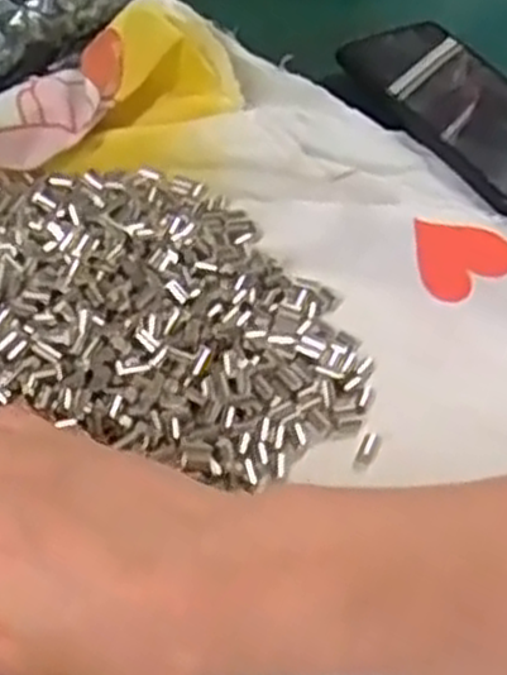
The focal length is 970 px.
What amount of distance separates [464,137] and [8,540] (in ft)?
1.18

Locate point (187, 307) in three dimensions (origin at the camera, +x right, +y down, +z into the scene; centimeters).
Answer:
(-2.8, -1.3, 40.6)

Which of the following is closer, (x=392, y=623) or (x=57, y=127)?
(x=392, y=623)

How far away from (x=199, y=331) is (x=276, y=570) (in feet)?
0.49

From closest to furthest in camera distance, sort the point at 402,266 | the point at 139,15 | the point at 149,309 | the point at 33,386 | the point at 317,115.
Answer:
the point at 33,386
the point at 149,309
the point at 402,266
the point at 139,15
the point at 317,115

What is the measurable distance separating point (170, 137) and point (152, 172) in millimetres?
22

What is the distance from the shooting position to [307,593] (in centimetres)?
26.5

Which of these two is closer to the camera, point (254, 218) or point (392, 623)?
point (392, 623)

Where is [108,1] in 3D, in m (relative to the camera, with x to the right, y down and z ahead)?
(-0.082, -0.188, 0.529)

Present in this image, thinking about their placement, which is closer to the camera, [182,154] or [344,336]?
[344,336]

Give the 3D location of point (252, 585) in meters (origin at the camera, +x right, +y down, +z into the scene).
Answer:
(0.000, 0.065, 0.263)

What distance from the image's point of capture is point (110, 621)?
258 mm

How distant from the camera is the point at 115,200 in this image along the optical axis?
0.46 m

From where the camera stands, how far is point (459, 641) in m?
0.27

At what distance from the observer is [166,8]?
0.51m

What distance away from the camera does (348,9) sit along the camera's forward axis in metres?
0.72

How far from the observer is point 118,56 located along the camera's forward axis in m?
0.49

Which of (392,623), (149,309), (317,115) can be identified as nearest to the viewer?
(392,623)

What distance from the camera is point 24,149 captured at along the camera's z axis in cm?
46.0

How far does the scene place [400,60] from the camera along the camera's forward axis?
574 millimetres

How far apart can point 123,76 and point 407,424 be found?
0.757 ft

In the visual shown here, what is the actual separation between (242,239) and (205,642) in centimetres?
23.0

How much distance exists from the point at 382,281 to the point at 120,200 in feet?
0.42
